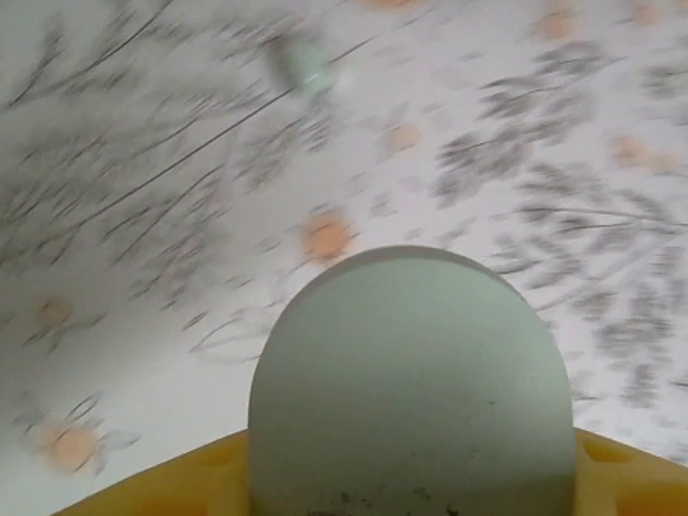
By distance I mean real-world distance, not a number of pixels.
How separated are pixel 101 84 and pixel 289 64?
0.215 feet

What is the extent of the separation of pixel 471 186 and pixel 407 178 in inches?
1.01

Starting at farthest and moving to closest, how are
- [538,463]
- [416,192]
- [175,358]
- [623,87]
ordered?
[623,87] > [416,192] > [175,358] > [538,463]

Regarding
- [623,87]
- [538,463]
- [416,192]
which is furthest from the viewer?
[623,87]

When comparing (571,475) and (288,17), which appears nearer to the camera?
(571,475)

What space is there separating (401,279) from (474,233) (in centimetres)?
15.9

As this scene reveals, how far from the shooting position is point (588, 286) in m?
0.228

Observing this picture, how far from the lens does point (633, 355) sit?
0.227 meters

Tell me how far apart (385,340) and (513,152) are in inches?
7.17

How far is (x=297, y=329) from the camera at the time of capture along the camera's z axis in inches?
2.81

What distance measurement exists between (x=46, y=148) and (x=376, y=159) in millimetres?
112

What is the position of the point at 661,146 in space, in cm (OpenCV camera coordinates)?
(13.8, -4.8, 24.5)

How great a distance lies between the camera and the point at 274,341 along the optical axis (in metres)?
0.073

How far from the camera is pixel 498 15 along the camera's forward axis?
0.792 feet

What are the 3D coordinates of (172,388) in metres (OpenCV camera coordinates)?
(-0.055, 0.042, 0.198)

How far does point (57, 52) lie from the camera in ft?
0.686

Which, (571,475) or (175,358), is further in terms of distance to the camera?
(175,358)

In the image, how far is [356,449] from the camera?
0.070 m

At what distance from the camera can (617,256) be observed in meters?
0.232

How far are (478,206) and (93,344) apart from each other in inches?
5.62

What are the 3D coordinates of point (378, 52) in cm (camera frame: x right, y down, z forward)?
(1.4, -8.0, 22.9)

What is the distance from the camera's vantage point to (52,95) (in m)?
0.207
